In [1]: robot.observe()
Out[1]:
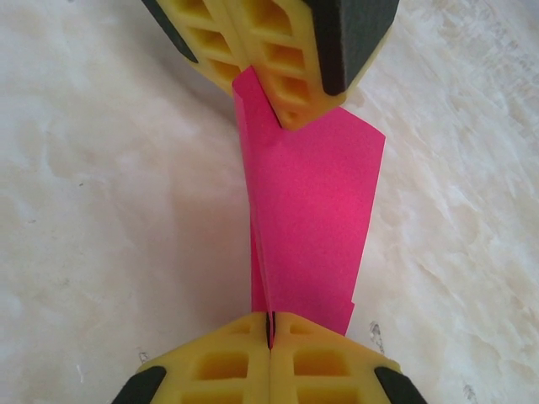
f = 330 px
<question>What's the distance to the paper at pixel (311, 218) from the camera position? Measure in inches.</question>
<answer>It's 5.3 inches away.</answer>
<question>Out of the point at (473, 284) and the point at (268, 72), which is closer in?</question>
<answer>The nearer one is the point at (268, 72).</answer>
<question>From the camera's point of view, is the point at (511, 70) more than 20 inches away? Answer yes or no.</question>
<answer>no</answer>
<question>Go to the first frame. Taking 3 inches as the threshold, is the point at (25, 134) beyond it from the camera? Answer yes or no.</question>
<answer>yes</answer>
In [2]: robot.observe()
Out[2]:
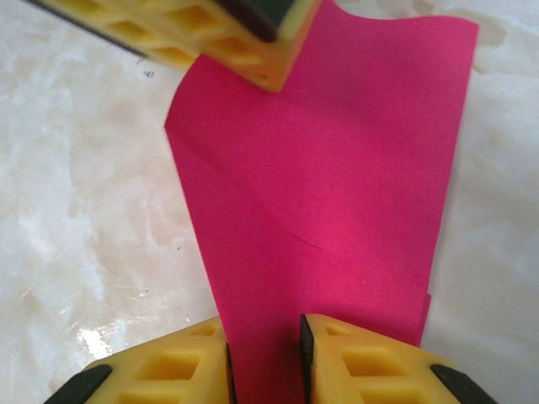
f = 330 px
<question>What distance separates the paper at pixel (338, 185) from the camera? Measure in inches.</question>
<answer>It's roughly 4.3 inches from the lens.</answer>
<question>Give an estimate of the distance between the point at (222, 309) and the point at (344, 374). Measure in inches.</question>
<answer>About 1.7 inches, straight-line.</answer>
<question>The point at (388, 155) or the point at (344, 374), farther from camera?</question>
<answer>Probably the point at (388, 155).</answer>
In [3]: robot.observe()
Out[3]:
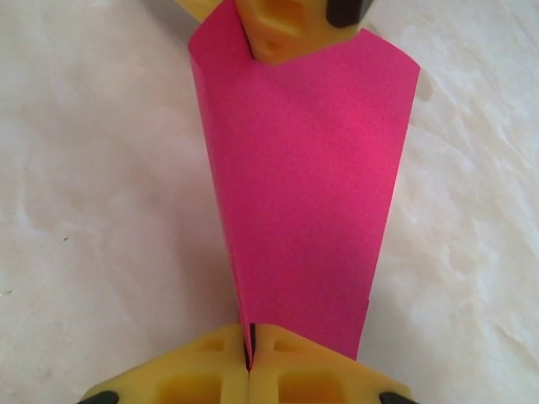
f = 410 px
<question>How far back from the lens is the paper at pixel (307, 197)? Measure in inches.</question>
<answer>It's about 4.8 inches away.</answer>
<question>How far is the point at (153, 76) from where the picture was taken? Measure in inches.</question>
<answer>Around 4.9 inches.</answer>
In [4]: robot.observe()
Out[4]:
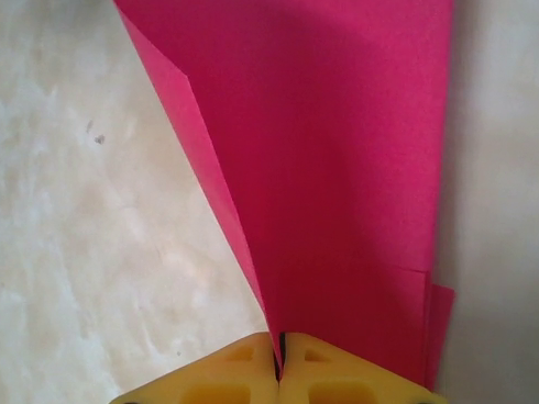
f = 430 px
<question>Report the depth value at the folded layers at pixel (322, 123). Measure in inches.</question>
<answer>Close to 3.8 inches.</answer>
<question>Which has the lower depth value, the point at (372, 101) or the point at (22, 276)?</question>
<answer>Should be the point at (372, 101).</answer>
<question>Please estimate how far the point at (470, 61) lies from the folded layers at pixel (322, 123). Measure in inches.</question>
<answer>Just about 1.3 inches.</answer>
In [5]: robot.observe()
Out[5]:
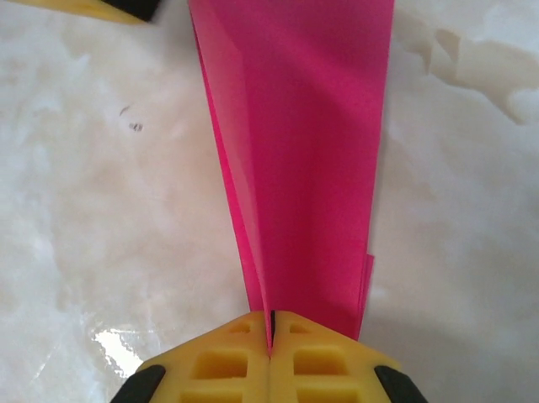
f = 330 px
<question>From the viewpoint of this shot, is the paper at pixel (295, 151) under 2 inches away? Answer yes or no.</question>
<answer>no</answer>
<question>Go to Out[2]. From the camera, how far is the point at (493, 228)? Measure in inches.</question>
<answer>The depth is 4.0 inches.</answer>
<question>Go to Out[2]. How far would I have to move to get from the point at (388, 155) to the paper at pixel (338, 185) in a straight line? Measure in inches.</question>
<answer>They're about 0.8 inches apart.</answer>
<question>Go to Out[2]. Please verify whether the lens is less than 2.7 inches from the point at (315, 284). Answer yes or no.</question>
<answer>no</answer>
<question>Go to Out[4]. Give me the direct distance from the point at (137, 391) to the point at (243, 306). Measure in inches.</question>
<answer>About 1.7 inches, straight-line.</answer>
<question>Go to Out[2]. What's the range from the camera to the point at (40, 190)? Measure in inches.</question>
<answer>5.1 inches, roughly.</answer>
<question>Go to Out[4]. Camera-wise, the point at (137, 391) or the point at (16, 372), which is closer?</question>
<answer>I'd say the point at (137, 391).</answer>
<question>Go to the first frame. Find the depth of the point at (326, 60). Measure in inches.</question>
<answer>Depth: 2.6 inches.</answer>
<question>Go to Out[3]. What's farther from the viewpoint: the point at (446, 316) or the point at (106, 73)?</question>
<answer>The point at (446, 316) is deeper.</answer>
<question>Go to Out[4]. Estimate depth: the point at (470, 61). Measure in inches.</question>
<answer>3.4 inches from the camera.</answer>
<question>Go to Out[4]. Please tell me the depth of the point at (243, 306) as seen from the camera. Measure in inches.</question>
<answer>Approximately 4.3 inches.</answer>
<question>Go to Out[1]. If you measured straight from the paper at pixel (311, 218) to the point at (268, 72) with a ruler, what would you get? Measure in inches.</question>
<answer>Roughly 2.6 inches.</answer>
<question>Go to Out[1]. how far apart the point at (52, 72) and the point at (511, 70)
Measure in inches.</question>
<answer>~14.8 inches</answer>
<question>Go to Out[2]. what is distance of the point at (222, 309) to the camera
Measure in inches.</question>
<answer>I'd estimate 3.8 inches.</answer>
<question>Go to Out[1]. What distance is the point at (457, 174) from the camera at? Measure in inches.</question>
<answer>Close to 7.9 inches.</answer>
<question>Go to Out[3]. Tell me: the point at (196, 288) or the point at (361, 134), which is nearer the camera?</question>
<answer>The point at (196, 288) is the nearer one.</answer>
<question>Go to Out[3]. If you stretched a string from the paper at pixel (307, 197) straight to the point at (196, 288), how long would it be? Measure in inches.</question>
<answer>Best guess: 1.6 inches.</answer>
